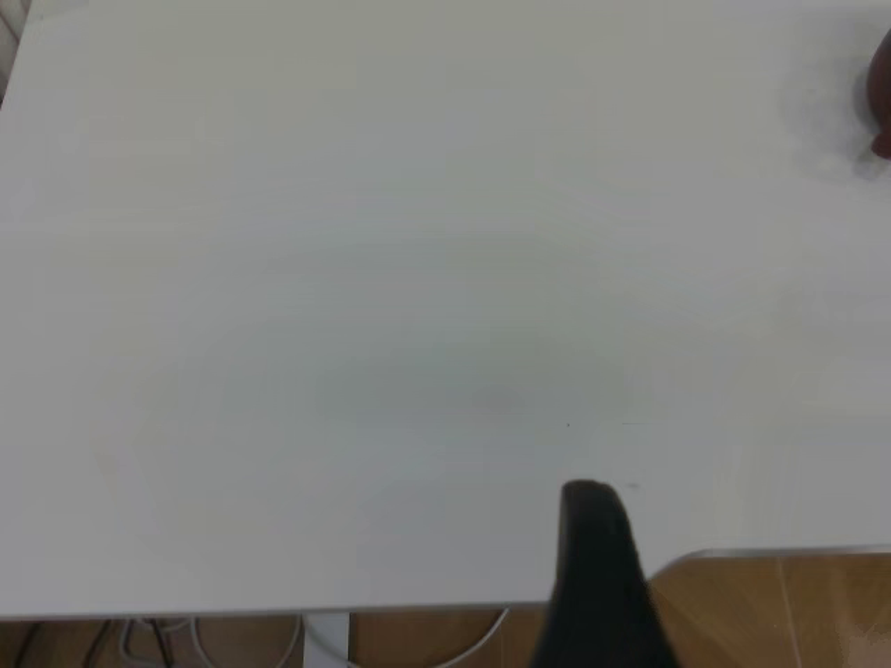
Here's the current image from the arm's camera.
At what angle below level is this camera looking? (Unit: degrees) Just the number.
64
